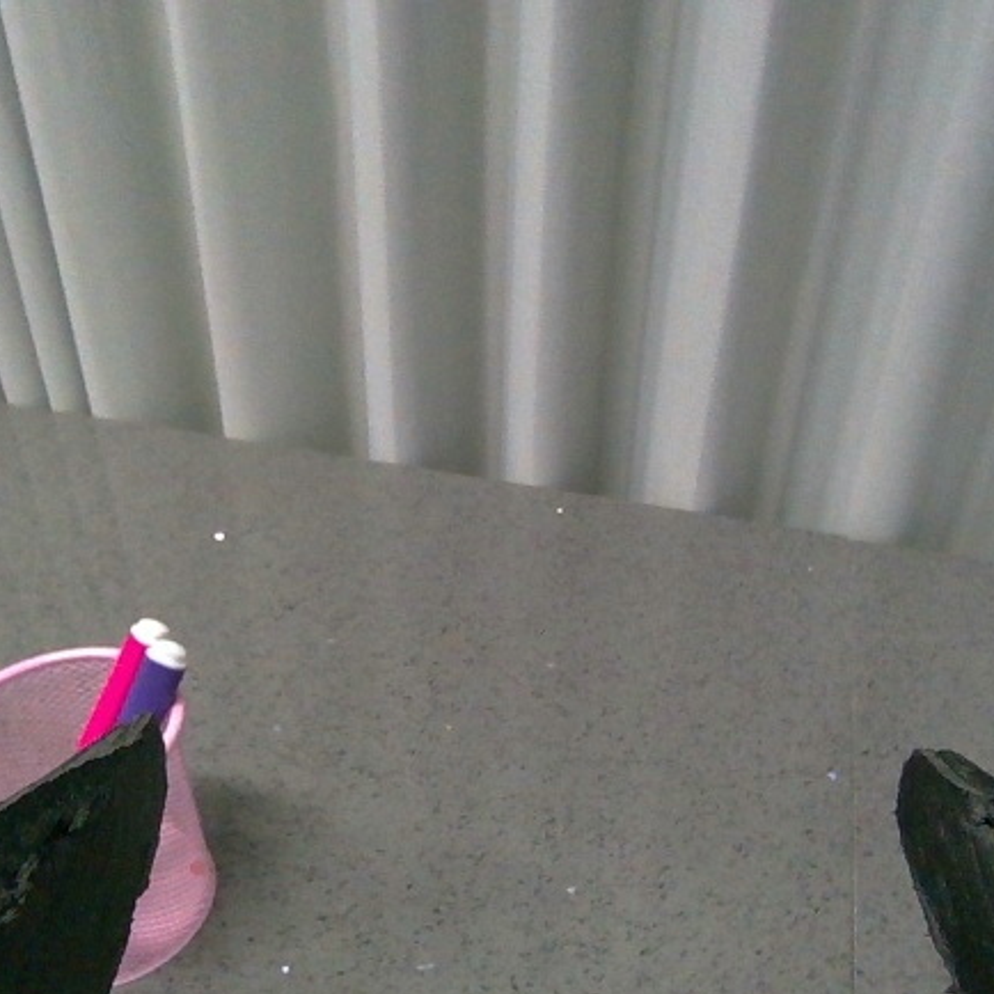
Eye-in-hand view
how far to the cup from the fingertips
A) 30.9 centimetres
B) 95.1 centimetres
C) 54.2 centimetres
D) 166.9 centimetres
A)

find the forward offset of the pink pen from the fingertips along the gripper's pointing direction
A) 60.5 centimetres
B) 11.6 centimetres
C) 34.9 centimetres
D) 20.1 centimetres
D)

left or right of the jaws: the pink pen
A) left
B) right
A)

